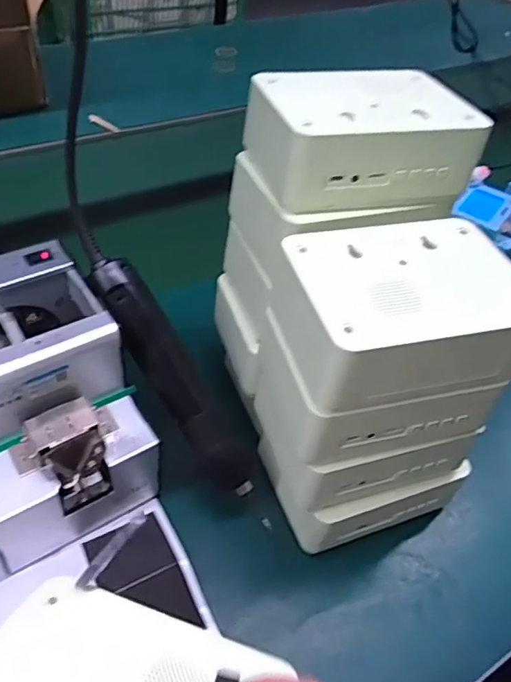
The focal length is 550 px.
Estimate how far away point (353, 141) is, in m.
0.36
